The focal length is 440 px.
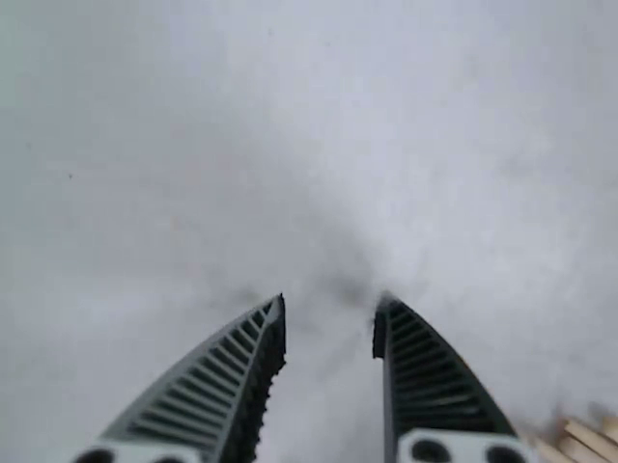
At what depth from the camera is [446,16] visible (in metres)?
0.107

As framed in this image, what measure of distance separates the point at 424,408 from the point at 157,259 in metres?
0.075

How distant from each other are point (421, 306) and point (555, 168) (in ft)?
0.167

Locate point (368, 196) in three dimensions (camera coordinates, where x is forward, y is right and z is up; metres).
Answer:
(0.116, 0.018, 0.008)

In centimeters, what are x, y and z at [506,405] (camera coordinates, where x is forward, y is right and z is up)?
(13.2, 6.2, -5.4)

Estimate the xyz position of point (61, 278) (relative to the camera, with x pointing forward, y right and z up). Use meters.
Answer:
(0.119, -0.064, -0.014)

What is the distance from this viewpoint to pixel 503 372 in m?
0.130

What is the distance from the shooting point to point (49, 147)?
111 millimetres

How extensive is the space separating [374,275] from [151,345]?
65 mm

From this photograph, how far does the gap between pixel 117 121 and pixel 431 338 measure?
9.3 centimetres

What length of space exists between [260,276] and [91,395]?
0.202ft

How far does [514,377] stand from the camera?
0.131 meters

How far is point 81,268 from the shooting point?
11.9 cm

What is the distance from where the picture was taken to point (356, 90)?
0.110 m

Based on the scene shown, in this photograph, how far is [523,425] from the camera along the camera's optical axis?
0.134 metres

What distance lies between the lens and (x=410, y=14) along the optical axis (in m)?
0.106

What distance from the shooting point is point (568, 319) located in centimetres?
12.7

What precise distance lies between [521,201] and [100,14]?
0.115 meters
